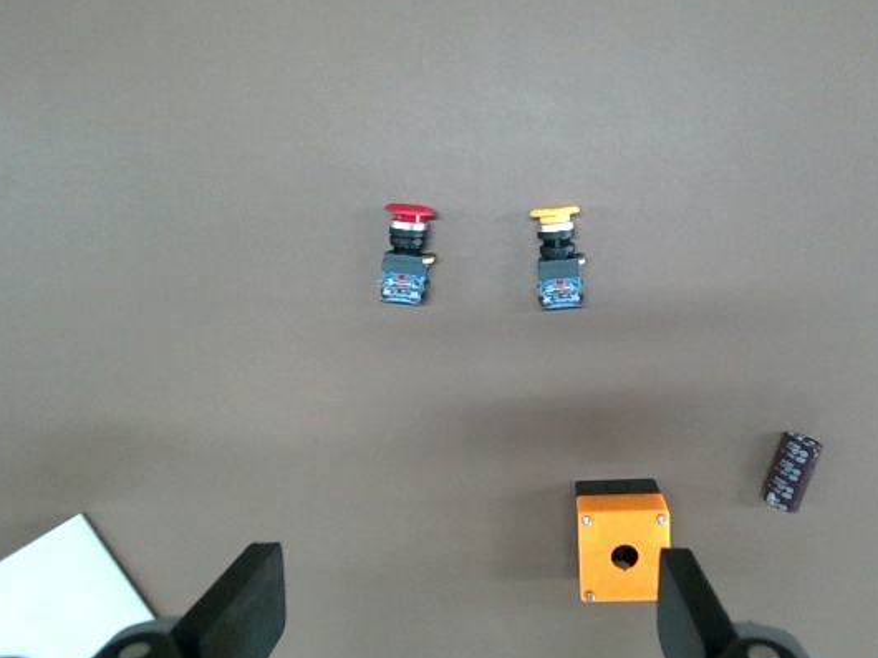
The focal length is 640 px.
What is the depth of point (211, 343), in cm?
55.4
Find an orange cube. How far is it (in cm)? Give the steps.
Position in the image: (623, 541)
Edge pixels: (623, 481), (623, 602)
Size in pixels = 602 - 481 = 121 px
Physical size: about 9.6 cm
Depth = focal length * physical size / size in pixels = 640 * 9.6 / 121 = 50.8 cm
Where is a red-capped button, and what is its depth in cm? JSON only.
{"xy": [408, 254], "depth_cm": 51.0}
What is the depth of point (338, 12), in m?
0.500
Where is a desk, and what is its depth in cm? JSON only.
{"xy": [814, 130], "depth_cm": 50.1}
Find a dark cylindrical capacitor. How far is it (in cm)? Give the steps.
Position in the image: (794, 471)
Edge pixels: (776, 507), (805, 435)
Size in pixels = sqrt((805 - 776)^2 + (507 - 435)^2) = 78 px
Physical size: about 6.5 cm
Depth = focal length * physical size / size in pixels = 640 * 6.5 / 78 = 53.3 cm
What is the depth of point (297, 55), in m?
0.507
